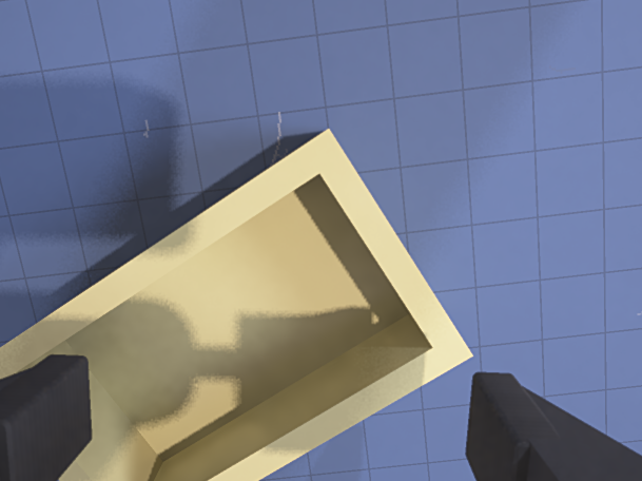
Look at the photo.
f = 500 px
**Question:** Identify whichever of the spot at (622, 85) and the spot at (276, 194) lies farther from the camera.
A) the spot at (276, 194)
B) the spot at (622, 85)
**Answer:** B

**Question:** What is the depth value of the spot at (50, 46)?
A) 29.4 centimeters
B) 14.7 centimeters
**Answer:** B

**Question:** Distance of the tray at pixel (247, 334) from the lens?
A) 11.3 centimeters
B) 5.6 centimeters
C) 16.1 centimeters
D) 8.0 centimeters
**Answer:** C

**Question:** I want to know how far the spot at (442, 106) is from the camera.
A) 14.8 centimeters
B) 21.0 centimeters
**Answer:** A

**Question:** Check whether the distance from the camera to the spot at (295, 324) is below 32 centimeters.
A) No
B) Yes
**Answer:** B

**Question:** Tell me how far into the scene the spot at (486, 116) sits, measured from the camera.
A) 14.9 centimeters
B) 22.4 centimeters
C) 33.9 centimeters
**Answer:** A

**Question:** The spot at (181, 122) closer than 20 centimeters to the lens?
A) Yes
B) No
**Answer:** A

